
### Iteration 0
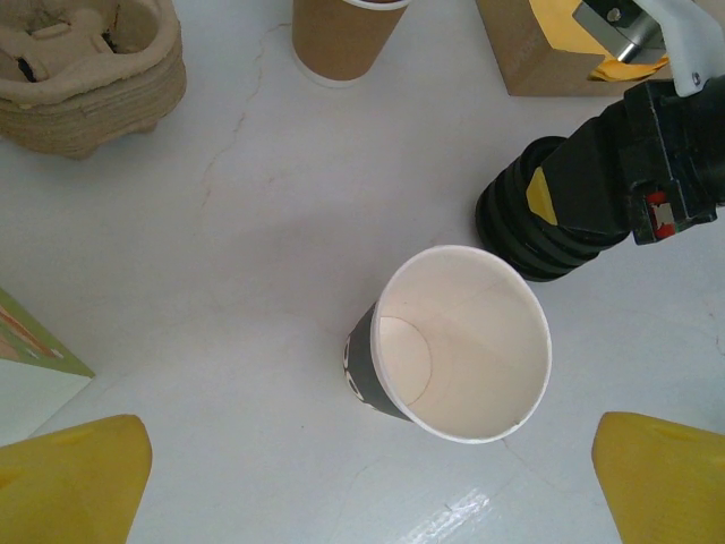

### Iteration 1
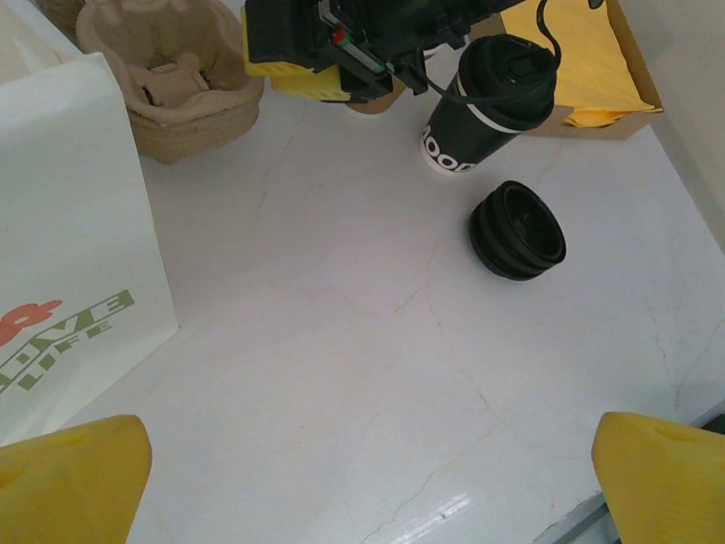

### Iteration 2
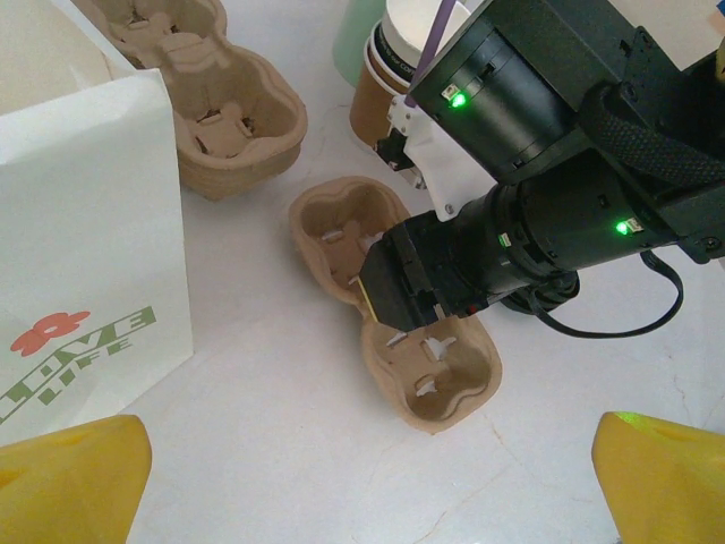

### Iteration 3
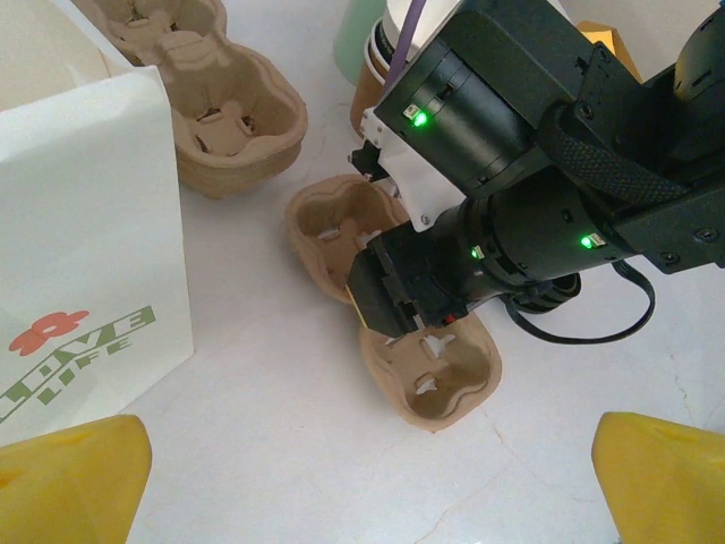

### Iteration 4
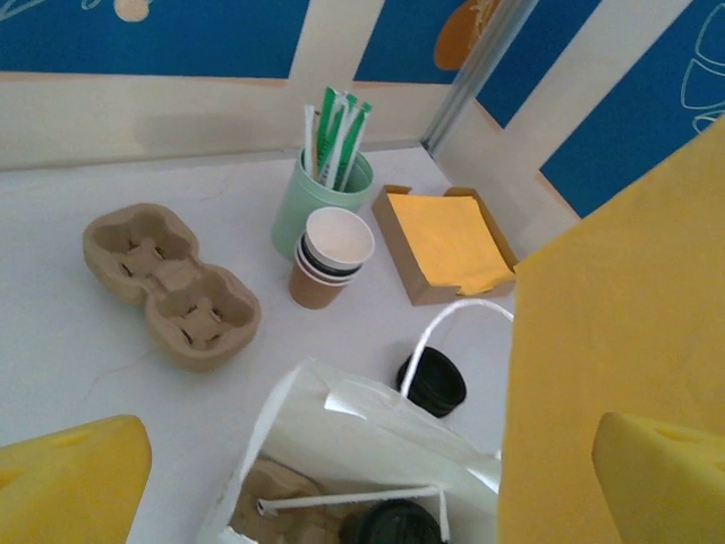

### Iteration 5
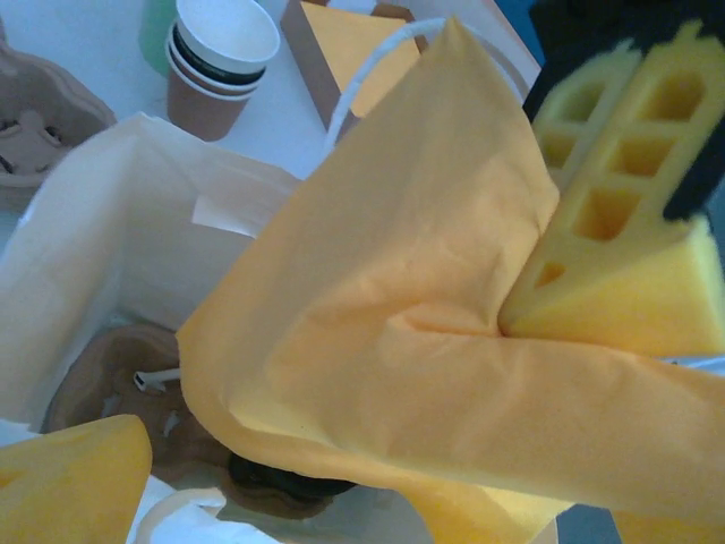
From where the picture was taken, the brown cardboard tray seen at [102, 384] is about 31.6 centimetres away.
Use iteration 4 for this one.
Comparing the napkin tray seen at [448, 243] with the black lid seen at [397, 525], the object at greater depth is the napkin tray.
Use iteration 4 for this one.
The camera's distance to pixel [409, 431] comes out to 32.2 centimetres.
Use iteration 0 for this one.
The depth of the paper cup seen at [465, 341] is 26.4 centimetres.
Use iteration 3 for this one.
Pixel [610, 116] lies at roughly 15.8 centimetres from the camera.
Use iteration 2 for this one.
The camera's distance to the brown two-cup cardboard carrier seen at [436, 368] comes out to 38.2 centimetres.
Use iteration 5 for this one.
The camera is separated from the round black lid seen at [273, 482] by 28.6 centimetres.
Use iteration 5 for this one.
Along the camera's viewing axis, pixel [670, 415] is 6.3 centimetres out.
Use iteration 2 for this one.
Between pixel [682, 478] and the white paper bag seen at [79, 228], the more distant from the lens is the white paper bag seen at [79, 228].
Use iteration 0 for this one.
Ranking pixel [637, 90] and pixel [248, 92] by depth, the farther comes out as pixel [248, 92].
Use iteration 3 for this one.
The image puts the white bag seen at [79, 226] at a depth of 11.5 centimetres.
